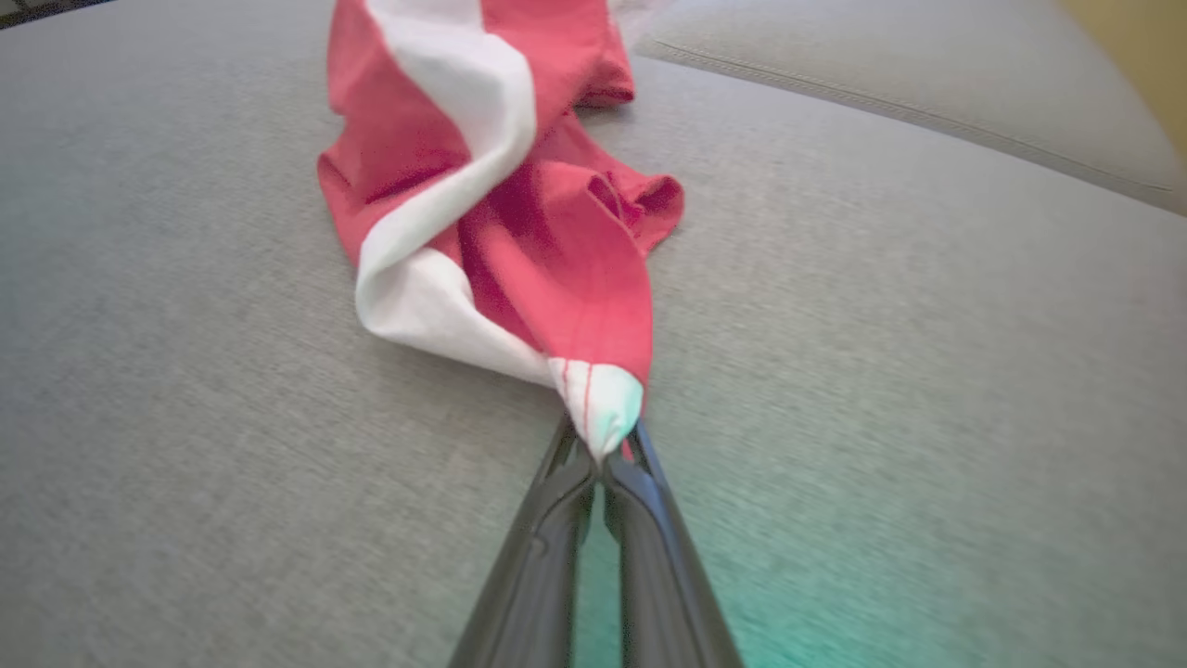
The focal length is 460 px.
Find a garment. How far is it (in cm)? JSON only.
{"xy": [501, 224], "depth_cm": 12.6}
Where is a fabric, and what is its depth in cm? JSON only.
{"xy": [987, 70], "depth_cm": 40.3}
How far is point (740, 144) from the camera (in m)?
0.21
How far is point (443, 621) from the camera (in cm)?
9.4
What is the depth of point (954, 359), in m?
0.14
